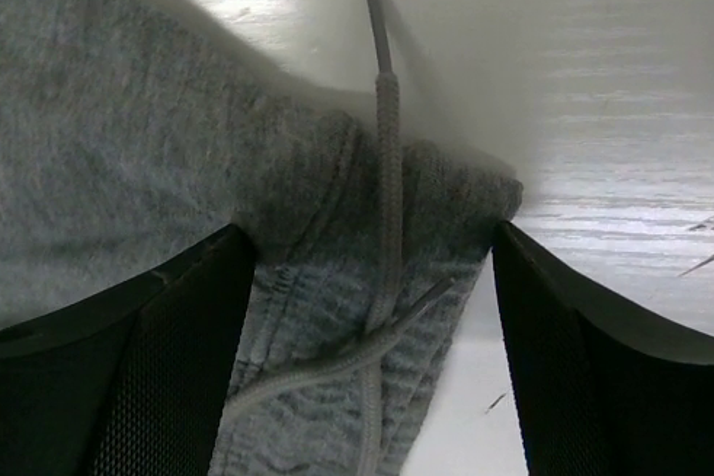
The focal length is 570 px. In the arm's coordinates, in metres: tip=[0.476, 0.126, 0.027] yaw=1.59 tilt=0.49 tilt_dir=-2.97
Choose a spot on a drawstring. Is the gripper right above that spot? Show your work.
Drawstring: at (386, 150)
Going straight down, the gripper lands at: (373, 233)
Offset right in the picture ≈ 0.003 m
Offset up in the picture ≈ 0.023 m
Picture right, in the arm's axes = (cos(yaw), sin(yaw)) = (cos(1.59), sin(1.59)) = (-0.019, 1.000)
Picture up, in the arm's axes = (-sin(yaw), cos(yaw)) = (-1.000, -0.019)
Move = offset right × picture right + offset up × picture up = 0.003 × (-0.019, 1.000) + 0.023 × (-1.000, -0.019) = (-0.023, 0.003) m
New position = tip + move = (0.476, 0.126) + (-0.023, 0.003) = (0.453, 0.129) m
Length of the move = √((-0.023)² + 0.003²) = 0.023 m
Lined up (within 0.02 m)? 0.023 ≥ 0.02, so no
